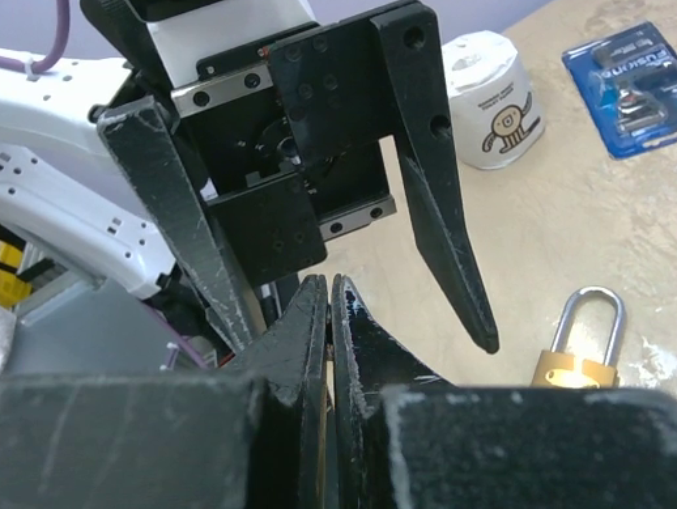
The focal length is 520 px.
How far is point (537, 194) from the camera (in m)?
0.537
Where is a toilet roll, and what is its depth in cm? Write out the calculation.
Location: (495, 110)
Edges: (479, 32), (506, 165)
Size in pixels = √((506 − 479)² + (165 − 32)²) = 136 px
Real size ≈ 14.9 cm
Distance = focal length × real size ÷ size in pixels = 520 × 14.9 ÷ 136 = 57.0 cm
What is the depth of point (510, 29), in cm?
73.2
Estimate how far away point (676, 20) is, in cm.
58.7
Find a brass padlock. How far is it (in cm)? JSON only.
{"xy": [558, 369], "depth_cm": 40.5}
